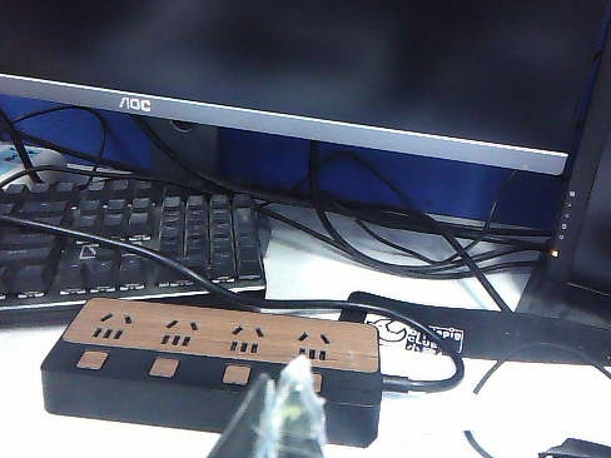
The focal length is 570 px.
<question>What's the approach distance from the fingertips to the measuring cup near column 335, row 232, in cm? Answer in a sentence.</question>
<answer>This photo doesn't show any measuring cup.</answer>
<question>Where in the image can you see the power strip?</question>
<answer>column 214, row 359</answer>
